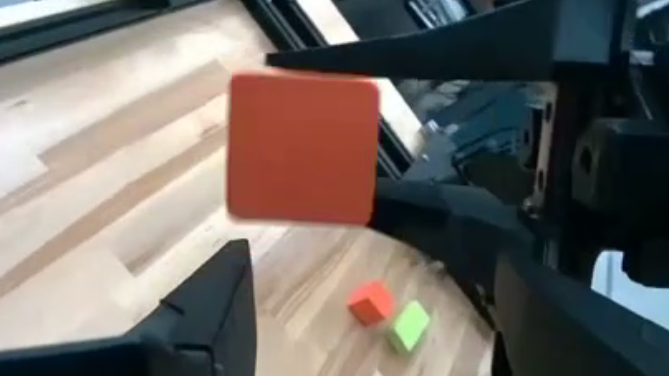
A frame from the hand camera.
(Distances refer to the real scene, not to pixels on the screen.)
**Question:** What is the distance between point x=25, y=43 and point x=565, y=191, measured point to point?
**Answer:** About 42.9 centimetres.

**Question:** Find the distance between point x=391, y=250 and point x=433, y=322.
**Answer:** About 9.9 centimetres.

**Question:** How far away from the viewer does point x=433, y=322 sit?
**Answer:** About 64.1 centimetres.

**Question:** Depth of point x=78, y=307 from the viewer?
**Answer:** About 38.0 centimetres.

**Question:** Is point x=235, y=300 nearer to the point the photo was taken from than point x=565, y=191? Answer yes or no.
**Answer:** Yes.

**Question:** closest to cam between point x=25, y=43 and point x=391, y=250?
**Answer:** Point x=25, y=43.

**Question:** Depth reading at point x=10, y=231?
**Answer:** About 37.2 centimetres.

